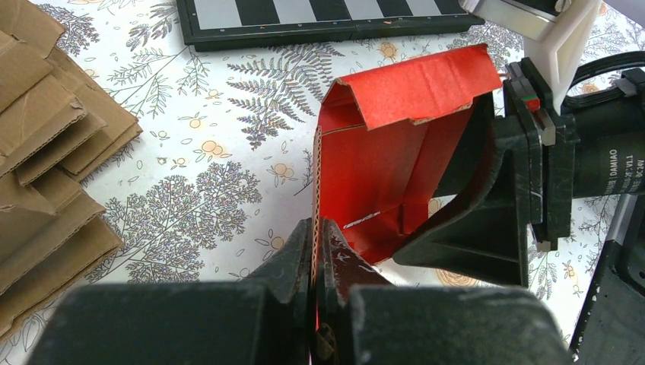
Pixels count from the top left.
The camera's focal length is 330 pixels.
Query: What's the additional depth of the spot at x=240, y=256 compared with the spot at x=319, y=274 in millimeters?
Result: 150 millimeters
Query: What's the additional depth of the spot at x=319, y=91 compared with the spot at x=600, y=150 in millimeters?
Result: 148 millimeters
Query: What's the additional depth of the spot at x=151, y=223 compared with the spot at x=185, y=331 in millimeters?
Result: 201 millimeters
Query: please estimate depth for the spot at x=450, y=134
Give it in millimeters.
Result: 211 millimeters
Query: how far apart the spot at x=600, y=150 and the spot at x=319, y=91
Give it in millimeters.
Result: 215 millimeters
